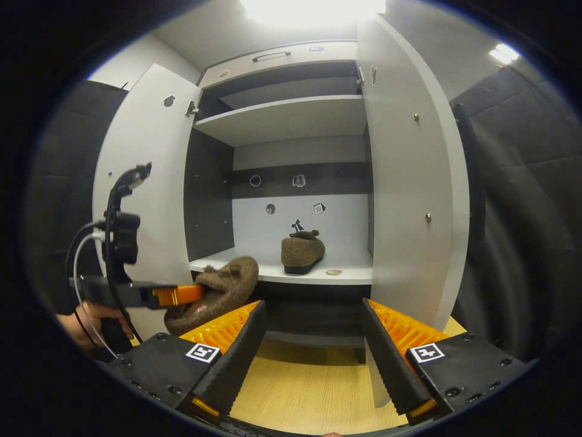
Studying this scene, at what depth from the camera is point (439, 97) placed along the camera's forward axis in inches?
2.90

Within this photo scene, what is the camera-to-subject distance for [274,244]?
0.663 m

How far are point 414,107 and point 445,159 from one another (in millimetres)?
68

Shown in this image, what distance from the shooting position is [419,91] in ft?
0.292

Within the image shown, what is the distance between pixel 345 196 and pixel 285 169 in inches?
8.79

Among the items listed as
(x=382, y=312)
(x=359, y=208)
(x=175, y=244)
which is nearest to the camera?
(x=382, y=312)

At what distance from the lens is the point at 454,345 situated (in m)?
0.045

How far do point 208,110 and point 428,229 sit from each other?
63.6 centimetres

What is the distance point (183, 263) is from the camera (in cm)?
43.7

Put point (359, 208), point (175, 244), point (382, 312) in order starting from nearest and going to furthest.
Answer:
point (382, 312)
point (175, 244)
point (359, 208)

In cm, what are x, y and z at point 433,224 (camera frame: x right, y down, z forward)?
(9.6, 0.4, 10.5)

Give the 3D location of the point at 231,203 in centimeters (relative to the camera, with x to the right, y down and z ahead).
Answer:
(-21.8, -6.1, 68.1)

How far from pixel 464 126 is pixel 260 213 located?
44.51 inches

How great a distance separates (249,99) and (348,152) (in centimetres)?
40.0

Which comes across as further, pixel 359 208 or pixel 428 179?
pixel 359 208

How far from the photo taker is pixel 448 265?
0.271ft

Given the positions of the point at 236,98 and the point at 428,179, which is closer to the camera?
the point at 428,179

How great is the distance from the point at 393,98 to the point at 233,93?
545 mm

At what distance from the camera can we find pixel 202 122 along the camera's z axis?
43.0 centimetres

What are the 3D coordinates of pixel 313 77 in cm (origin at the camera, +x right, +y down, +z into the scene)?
(4.7, -45.4, 41.3)

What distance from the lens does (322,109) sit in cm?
39.6

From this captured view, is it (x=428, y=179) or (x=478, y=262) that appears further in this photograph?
(x=478, y=262)

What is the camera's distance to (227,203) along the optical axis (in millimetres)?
660
